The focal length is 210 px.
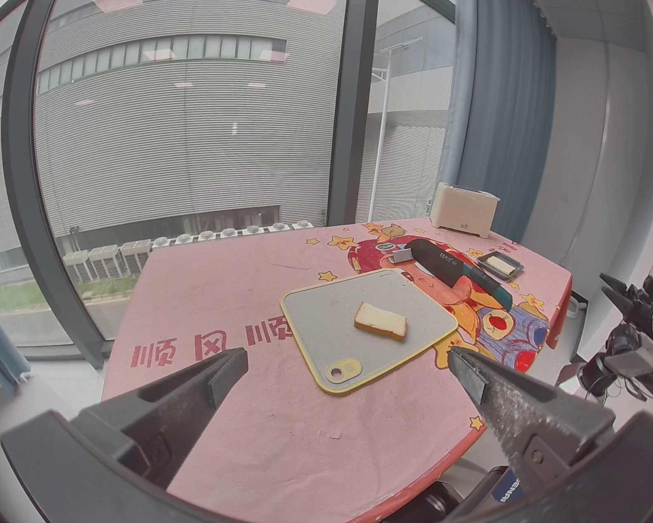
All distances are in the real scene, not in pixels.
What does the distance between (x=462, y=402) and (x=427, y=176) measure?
123.8cm

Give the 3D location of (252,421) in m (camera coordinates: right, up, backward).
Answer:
(-0.079, -0.168, -0.193)

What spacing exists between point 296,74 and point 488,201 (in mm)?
921

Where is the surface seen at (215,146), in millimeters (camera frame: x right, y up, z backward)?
(-457, 456, -752)

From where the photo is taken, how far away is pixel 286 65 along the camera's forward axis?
2.238ft

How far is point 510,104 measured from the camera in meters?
0.93

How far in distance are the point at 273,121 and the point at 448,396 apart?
1.02 meters

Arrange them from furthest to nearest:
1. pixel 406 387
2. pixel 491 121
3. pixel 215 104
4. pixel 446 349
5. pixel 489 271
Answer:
pixel 491 121 > pixel 215 104 > pixel 489 271 > pixel 446 349 > pixel 406 387

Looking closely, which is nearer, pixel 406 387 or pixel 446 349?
pixel 406 387

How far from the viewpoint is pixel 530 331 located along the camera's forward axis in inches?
11.69

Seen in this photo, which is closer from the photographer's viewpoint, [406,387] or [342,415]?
[342,415]

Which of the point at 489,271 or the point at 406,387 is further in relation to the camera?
the point at 489,271

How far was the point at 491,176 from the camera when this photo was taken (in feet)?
3.88

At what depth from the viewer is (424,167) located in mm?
1104

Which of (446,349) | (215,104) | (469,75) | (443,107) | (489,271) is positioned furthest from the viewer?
(443,107)

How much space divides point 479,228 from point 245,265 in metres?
0.79

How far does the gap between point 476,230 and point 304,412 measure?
0.81 meters

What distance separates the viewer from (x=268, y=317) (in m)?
0.33

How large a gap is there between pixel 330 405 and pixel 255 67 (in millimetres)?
1059

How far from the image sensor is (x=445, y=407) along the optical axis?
0.21 meters

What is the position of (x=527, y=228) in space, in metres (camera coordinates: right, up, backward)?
(2.214, 0.338, -1.787)

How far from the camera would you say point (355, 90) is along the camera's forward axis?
721mm

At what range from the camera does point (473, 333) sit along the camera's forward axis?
0.31 meters
